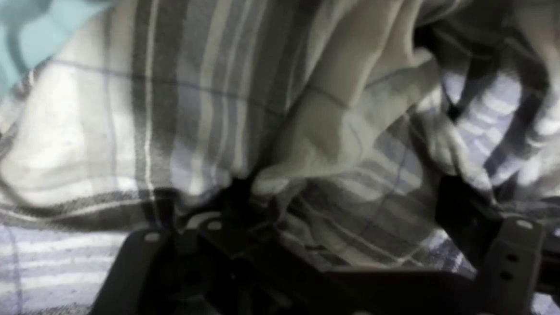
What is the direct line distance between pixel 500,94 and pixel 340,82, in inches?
Approx. 2.4 inches
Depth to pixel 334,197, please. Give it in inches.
Approx. 5.7 inches
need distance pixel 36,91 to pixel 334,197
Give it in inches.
Approx. 4.4 inches
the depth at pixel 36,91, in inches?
Approx. 4.5 inches
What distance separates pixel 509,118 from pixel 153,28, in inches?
Approx. 5.1 inches
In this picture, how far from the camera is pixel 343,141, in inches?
Approx. 4.9 inches
